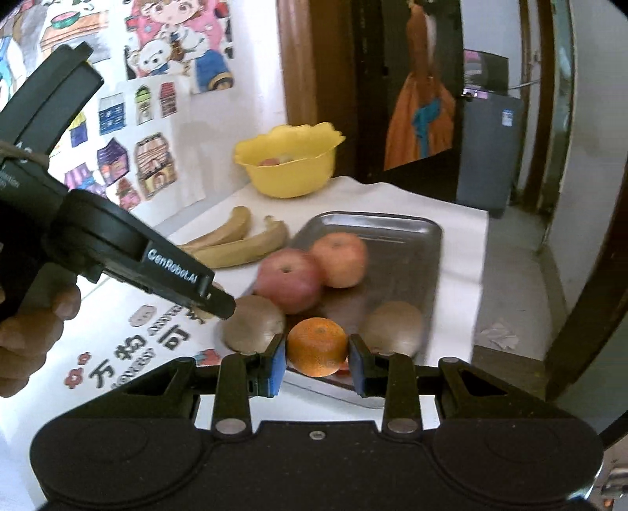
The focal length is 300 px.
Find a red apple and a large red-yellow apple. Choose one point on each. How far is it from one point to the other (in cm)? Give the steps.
Red apple: pixel (289, 275), depth: about 28.7 cm
Large red-yellow apple: pixel (341, 254), depth: about 31.2 cm
Gap in the image plane: about 5.7 cm
Depth gap = 31.2 - 28.7 = 2.5 cm
Straight-line distance = sqrt(gap in the image plane^2 + depth gap^2) = sqrt(5.7^2 + 2.5^2) = 6.2 cm
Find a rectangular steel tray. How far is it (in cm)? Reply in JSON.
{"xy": [404, 245], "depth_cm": 39.1}
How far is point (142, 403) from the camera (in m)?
0.057
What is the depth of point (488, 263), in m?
1.362
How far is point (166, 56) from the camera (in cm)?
35.5
